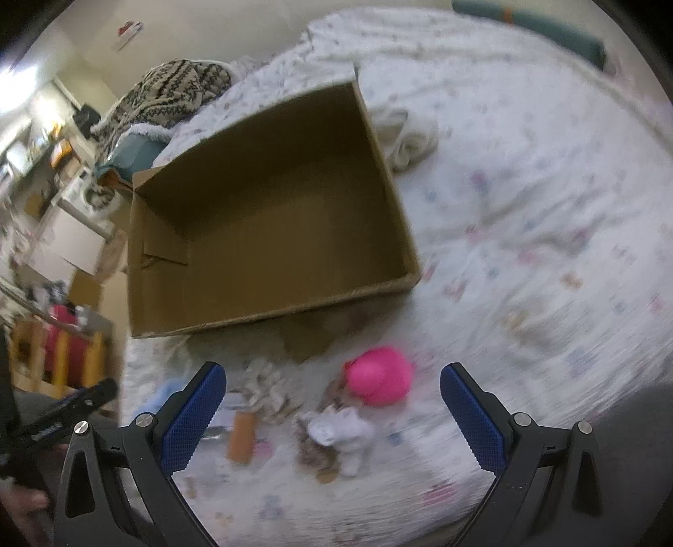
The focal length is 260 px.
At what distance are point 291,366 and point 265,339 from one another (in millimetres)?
43

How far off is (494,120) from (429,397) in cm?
38.7

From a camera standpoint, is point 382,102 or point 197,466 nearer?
point 197,466

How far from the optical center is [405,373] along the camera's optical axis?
0.178 metres

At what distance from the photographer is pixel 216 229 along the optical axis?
307 mm

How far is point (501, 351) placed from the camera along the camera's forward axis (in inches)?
6.66

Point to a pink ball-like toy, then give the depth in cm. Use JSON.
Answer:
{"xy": [381, 377], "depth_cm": 17.2}

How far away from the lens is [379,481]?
15.0 cm

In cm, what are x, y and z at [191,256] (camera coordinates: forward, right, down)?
(31.7, -19.9, -4.9)

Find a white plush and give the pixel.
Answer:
(341, 429)

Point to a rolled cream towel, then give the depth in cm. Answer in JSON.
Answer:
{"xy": [404, 139], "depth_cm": 25.3}

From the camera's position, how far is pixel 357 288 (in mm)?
245

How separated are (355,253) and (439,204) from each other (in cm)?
11.0

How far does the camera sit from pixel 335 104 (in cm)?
19.2

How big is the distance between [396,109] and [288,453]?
0.394 meters

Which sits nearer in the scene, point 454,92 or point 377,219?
point 377,219

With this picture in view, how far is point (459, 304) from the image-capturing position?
198 mm

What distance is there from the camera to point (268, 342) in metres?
0.251

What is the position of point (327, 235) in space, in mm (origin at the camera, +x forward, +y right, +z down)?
(265, -8, -58)

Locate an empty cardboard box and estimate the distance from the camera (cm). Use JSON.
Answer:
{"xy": [269, 219], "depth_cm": 28.6}

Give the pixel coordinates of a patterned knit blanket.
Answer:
(168, 93)

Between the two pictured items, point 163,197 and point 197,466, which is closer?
point 197,466
